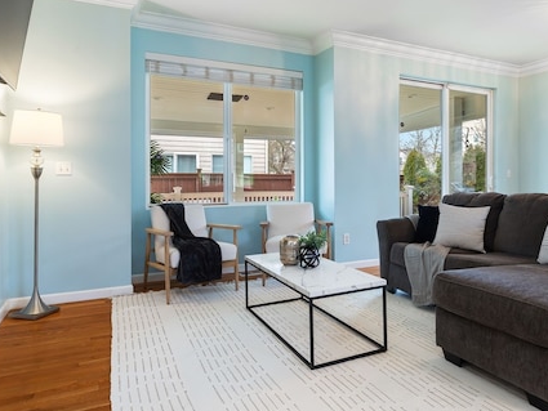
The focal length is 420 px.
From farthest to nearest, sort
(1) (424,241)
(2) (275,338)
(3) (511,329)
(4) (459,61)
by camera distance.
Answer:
(4) (459,61) > (1) (424,241) > (2) (275,338) > (3) (511,329)

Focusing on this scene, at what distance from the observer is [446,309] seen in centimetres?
220

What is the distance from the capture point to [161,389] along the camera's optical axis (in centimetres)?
216

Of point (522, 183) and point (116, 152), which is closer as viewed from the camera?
point (116, 152)

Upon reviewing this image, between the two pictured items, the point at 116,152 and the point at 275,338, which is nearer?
the point at 275,338

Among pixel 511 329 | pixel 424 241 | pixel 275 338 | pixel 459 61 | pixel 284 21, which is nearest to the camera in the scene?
pixel 511 329

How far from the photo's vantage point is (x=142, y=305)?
349cm

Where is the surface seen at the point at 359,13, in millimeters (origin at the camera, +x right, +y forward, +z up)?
(830, 3884, 1870)

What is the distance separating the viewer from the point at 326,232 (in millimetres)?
4370

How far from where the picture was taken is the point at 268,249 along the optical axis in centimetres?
405

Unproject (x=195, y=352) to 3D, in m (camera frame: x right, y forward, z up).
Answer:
(-0.45, 2.57, -0.86)

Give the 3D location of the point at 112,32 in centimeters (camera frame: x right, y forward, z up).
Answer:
(-137, 364, 149)

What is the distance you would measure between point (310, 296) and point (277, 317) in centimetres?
91

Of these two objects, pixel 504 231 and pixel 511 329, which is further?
pixel 504 231

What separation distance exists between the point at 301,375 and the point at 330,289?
0.46 metres

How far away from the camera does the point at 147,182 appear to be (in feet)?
14.0

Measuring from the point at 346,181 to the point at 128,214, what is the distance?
225cm

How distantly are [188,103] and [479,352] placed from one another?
363 cm

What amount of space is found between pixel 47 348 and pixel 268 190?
270 cm

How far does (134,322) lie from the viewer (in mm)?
3106

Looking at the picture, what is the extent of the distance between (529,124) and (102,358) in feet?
19.1

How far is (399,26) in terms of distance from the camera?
418 cm

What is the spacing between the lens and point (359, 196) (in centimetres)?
470
